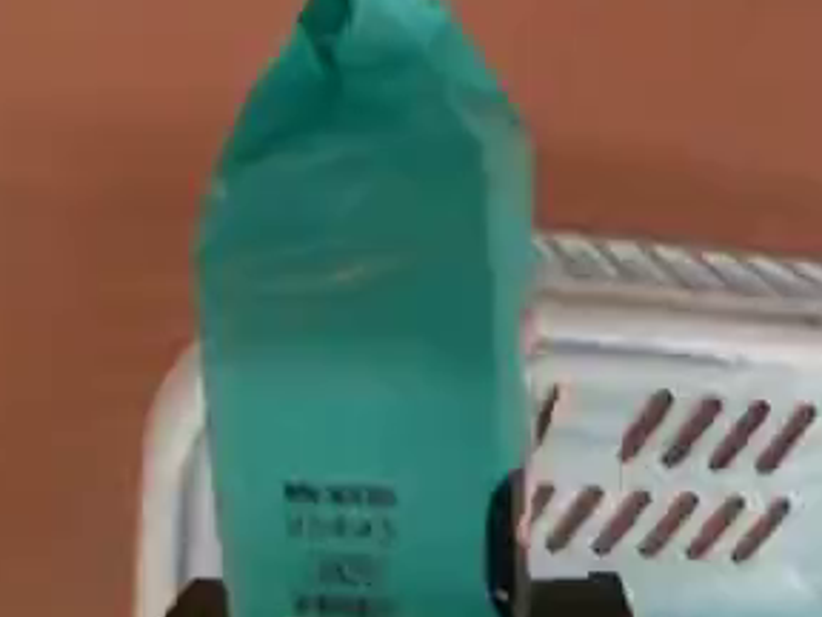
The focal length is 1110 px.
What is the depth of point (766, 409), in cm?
47.7
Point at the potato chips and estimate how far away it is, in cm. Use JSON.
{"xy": [361, 464], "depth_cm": 10.2}
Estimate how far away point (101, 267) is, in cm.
42.4
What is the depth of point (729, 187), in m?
0.442
